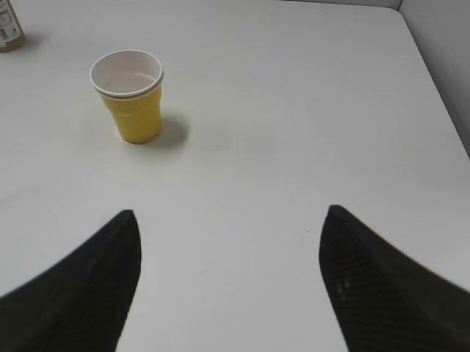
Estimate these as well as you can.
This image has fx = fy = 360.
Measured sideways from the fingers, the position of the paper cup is 11.3 centimeters to the left.
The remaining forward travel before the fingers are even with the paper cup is 31.0 centimeters.
